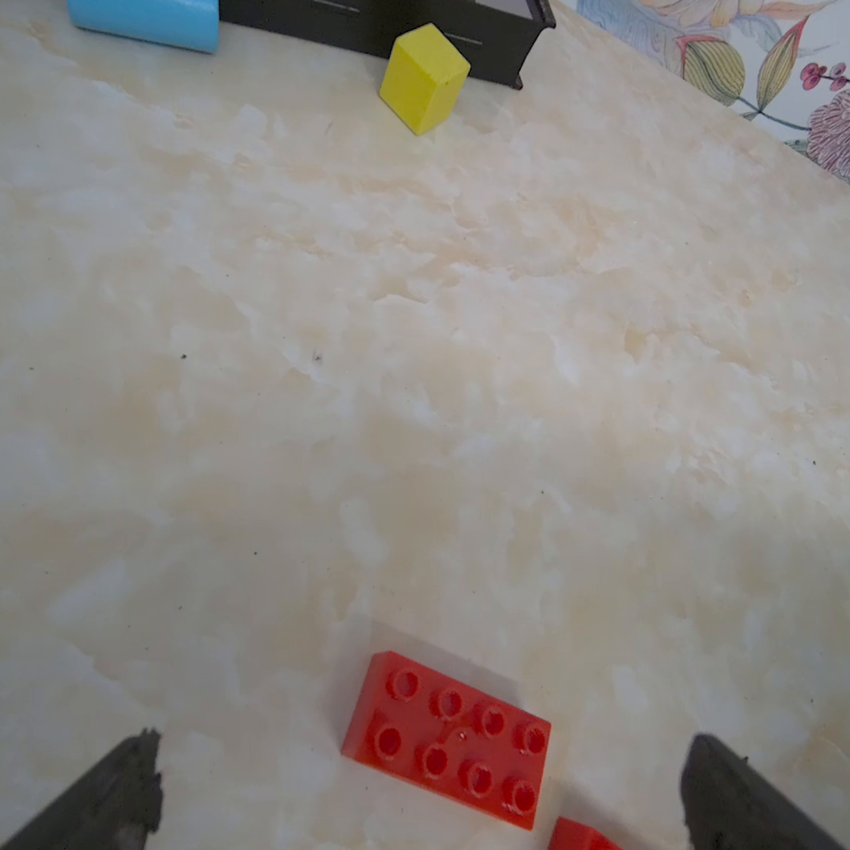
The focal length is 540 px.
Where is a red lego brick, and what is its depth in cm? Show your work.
Location: (433, 731)
Edges: (358, 700), (543, 774)
Size in pixels = sqrt((543 - 358)^2 + (774 - 700)^2) = 199 px
Actual size: about 6.7 cm
Distance = focal length * actual size / size in pixels = 540 * 6.7 / 199 = 18.2 cm
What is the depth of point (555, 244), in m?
0.30
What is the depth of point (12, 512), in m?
0.17
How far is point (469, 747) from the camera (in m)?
0.17
